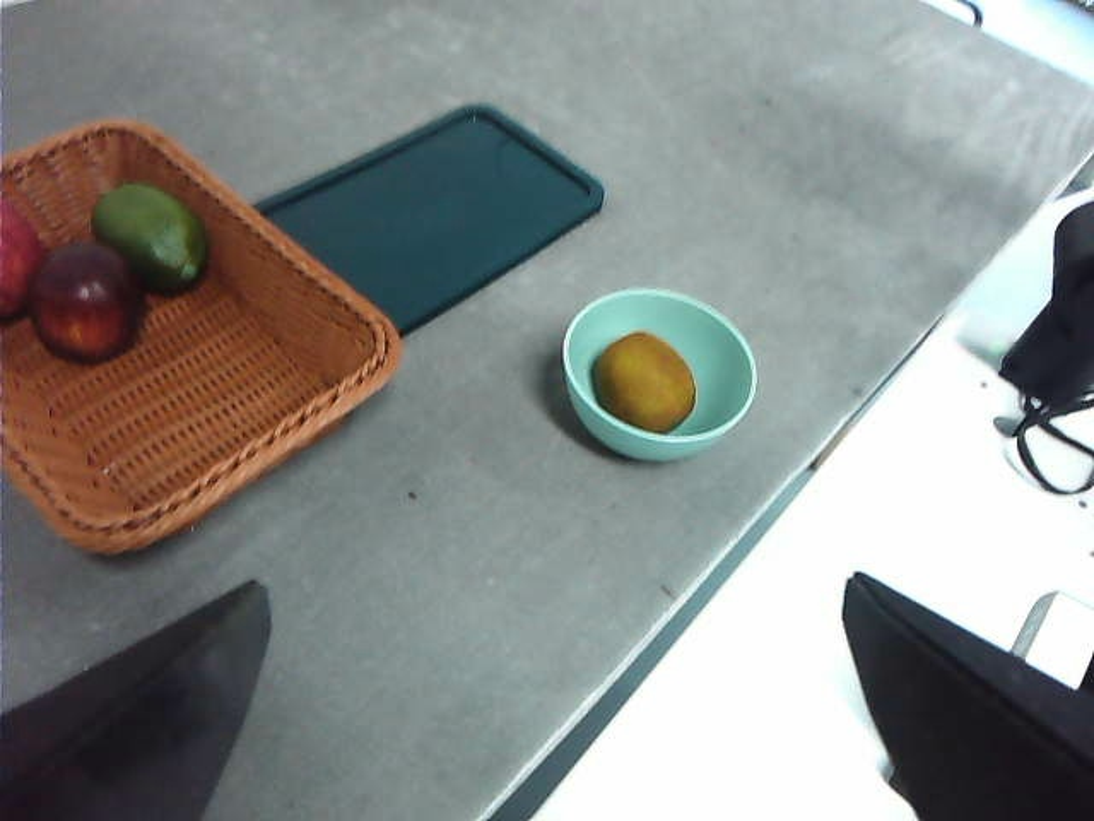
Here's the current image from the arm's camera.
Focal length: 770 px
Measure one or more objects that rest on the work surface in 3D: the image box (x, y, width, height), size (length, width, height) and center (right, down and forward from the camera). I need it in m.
- mint green bowl: [562, 289, 195, 173], [0.120, 0.115, 0.050], [0.068, -0.016, 0.499] m

